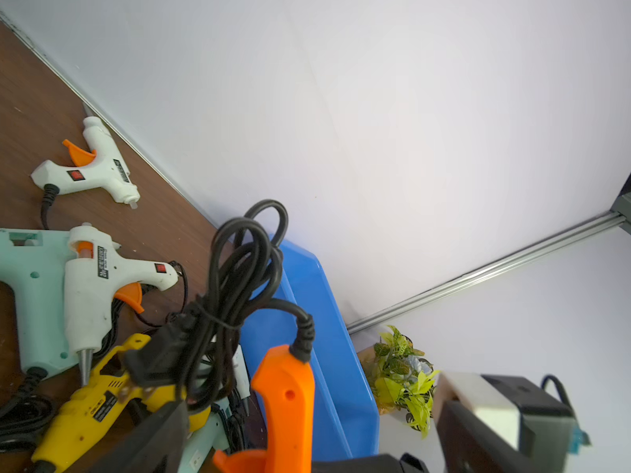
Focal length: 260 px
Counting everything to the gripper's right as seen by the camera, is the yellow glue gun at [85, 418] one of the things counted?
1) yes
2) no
2
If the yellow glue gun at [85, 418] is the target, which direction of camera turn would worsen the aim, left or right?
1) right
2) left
1
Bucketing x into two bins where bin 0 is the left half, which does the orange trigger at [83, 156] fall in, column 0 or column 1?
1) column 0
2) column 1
1
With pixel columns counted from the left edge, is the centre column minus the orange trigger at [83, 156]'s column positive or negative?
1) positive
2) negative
1
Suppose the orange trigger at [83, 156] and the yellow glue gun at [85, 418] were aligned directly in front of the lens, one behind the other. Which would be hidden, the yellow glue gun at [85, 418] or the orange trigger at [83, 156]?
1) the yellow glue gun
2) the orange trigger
2
